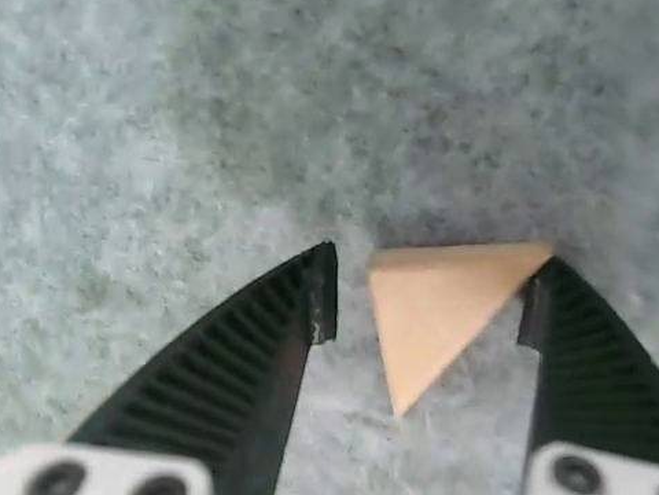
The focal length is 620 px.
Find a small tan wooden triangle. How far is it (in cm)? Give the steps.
Position in the image: (437, 296)
Opposite edges: (389, 250), (476, 333)
Span in the image = √((476 − 389)² + (333 − 250)²) = 120 px
Real span ≈ 2.1 cm
Distance from the camera = focal length × real span / span in the image = 620 × 2.1 / 120 = 10.8 cm
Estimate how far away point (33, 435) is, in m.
0.162
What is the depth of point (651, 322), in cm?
11.0
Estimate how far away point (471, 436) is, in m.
0.127
